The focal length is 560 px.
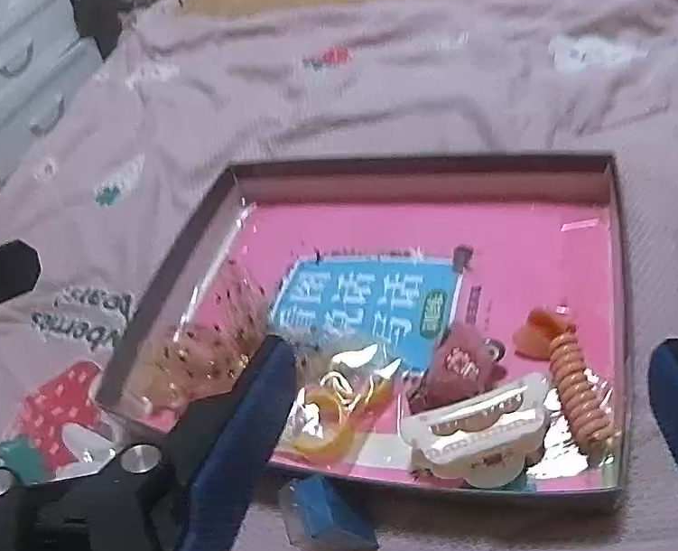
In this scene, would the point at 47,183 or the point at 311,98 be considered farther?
the point at 47,183

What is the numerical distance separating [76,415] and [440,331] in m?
0.270

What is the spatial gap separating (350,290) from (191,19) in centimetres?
65.8

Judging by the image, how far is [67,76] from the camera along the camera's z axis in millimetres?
1443

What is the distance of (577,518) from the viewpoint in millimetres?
228

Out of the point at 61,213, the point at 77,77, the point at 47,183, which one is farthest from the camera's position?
the point at 77,77

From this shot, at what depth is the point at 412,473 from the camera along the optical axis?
0.274 metres

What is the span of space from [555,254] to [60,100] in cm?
154.8

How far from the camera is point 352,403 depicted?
0.975 feet

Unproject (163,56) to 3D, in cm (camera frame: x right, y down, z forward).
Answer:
(-27.5, -31.0, 75.5)

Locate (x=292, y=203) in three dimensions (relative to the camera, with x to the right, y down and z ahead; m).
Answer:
(-0.039, -0.057, 0.447)

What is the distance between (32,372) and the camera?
16.11 inches

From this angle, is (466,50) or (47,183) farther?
(47,183)

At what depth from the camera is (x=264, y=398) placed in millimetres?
111

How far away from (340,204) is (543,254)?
164 millimetres

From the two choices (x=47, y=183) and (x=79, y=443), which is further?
(x=47, y=183)

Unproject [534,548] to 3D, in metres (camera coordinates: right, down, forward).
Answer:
(0.083, 0.131, 0.227)

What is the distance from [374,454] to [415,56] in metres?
0.408

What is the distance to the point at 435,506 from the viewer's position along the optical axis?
0.847ft

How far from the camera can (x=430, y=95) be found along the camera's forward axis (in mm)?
471

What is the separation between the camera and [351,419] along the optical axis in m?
0.295

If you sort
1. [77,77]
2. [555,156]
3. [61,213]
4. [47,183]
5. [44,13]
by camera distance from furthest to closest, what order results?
[77,77] → [44,13] → [47,183] → [61,213] → [555,156]

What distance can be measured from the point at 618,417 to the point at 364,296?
176mm
